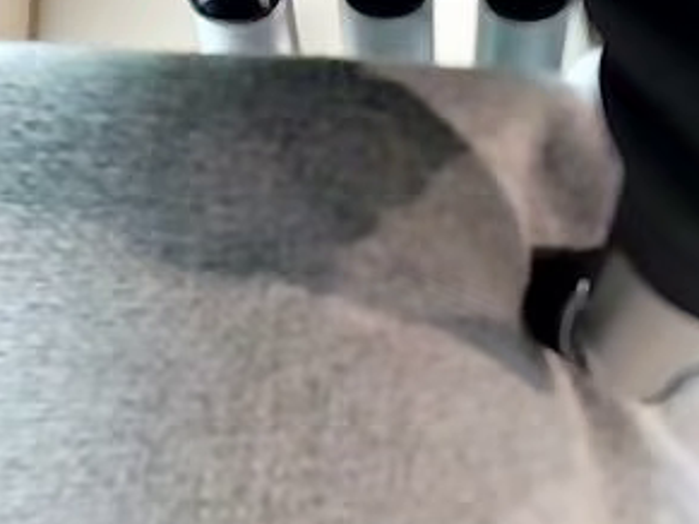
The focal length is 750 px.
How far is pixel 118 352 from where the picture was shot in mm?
103

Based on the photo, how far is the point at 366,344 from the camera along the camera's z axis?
108 millimetres

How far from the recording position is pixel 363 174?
115 mm

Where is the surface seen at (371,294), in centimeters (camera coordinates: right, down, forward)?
(0.3, 0.5, 11.0)

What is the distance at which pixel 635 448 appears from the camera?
0.365 feet

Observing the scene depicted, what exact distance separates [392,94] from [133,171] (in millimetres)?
39

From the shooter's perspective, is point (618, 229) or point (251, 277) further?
point (251, 277)

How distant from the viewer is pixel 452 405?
107 mm

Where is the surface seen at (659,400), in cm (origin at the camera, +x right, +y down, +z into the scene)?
(4.6, 2.1, 10.6)

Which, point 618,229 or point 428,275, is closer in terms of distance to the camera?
point 618,229

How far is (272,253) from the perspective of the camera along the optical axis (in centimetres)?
10.9

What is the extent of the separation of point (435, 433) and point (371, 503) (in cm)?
1.3

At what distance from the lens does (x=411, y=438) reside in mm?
105

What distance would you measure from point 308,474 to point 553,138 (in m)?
0.06

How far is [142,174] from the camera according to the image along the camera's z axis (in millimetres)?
106

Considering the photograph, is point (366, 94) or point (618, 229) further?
point (366, 94)

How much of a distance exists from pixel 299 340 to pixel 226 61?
0.138ft

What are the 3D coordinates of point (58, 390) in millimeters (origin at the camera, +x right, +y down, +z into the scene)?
(-34, 16, 101)

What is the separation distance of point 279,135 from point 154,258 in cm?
2.5

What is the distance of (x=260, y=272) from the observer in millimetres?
108

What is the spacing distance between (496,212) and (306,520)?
0.05 metres
